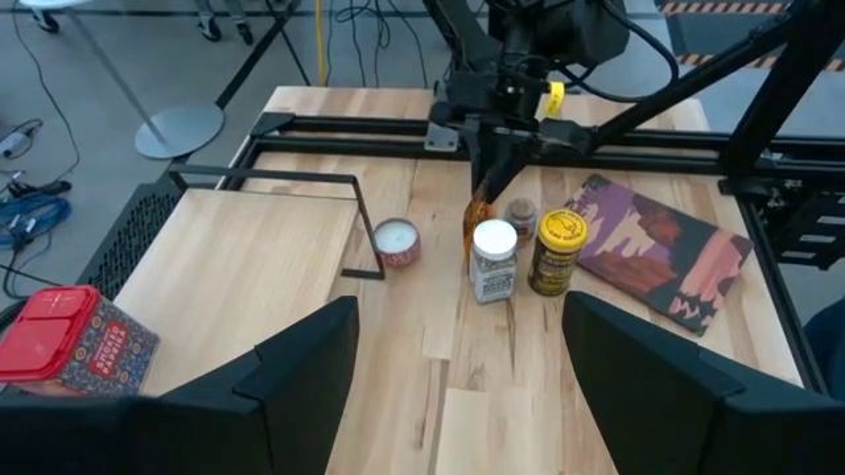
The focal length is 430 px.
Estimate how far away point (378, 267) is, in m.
0.56
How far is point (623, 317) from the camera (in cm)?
9.1
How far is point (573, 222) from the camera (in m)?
0.44
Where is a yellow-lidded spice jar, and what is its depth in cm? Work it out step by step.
Location: (561, 232)
Opposite edges: (535, 245), (575, 259)
Apparent size = √((575 - 535)² + (259 - 245)²) = 42 px
Real size ≈ 4.4 cm
Depth = focal length · real size / apparent size = 430 · 4.4 / 42 = 45.0 cm
